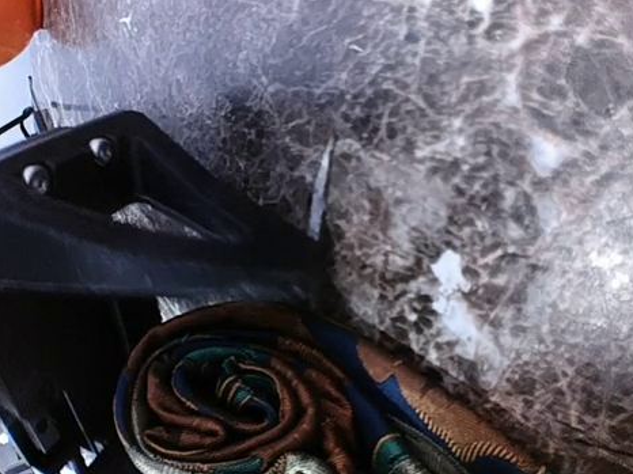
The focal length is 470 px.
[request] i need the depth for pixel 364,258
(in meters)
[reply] 0.084 m
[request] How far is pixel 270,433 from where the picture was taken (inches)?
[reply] 3.2 in
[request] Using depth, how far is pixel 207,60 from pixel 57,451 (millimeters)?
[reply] 131 mm
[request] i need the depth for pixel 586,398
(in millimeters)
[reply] 54 mm
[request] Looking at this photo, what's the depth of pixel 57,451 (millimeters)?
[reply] 128 mm
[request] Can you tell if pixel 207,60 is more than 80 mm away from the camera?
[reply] yep
